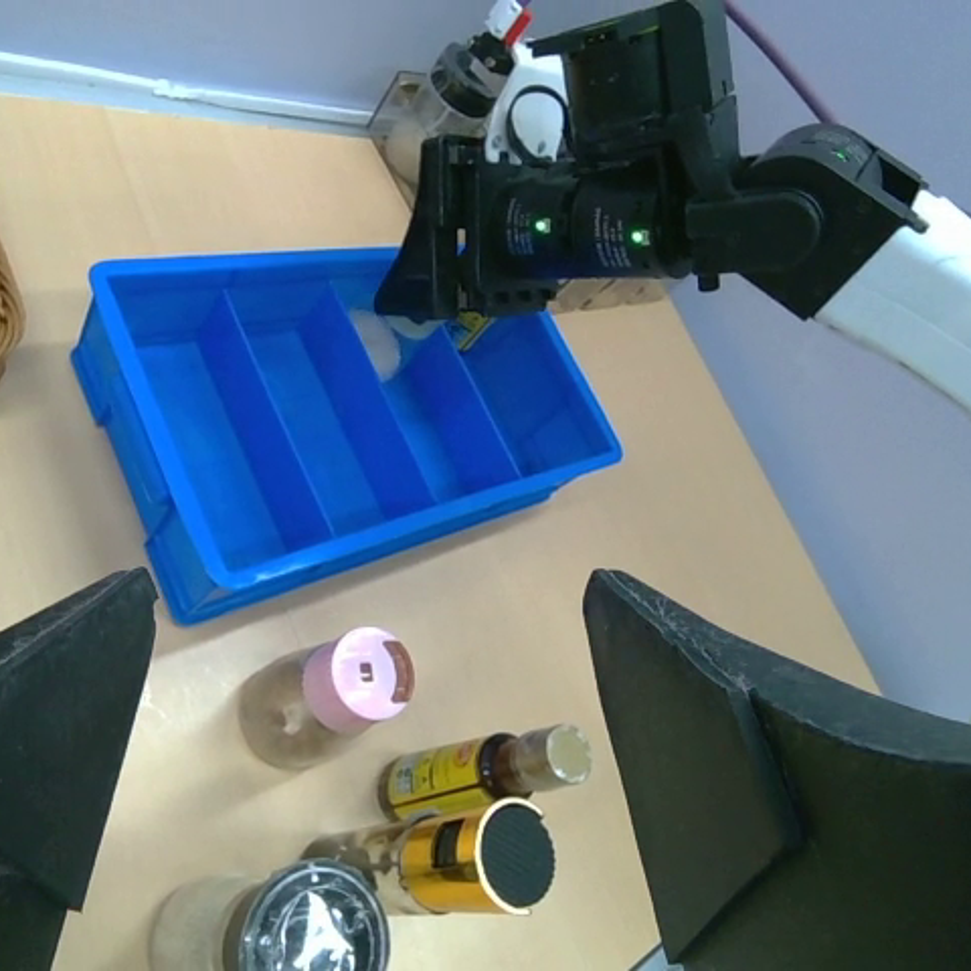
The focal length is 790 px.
> how far do I still have to push forward to be even with the small yellow bottle @ (486, 769)
A rough figure will do. Answer in a sentence.
The axial distance from the jaws to the small yellow bottle @ (486, 769) is 0.06 m.
> Which way is the small yellow bottle @ (486, 769), left or right of the gripper jaws? Answer in a sentence.
Aligning the TCP with the small yellow bottle @ (486, 769) requires a shift to the right.
> How far away from the fingertips is the pink-lidded jar @ (359, 678)? A rough figure will do. Answer in a sentence.
Measured from the fingertips, the pink-lidded jar @ (359, 678) is 0.24 m away.
> Looking at the image, is the black cap @ (520, 856) situated on the gripper's left or right? Answer in a sentence.
Horizontally, the black cap @ (520, 856) is offset from the gripper to the right.
> Gripper needs to go left or right to reach the silver-lidded jar @ (306, 921)? Answer in a sentence.
Horizontally, the silver-lidded jar @ (306, 921) is offset from the gripper to the left.
> How far from the camera would you say the silver-lidded jar @ (306, 921) is? A rough figure will do. Answer in a sentence.
The photo places the silver-lidded jar @ (306, 921) at a depth of 0.30 m.
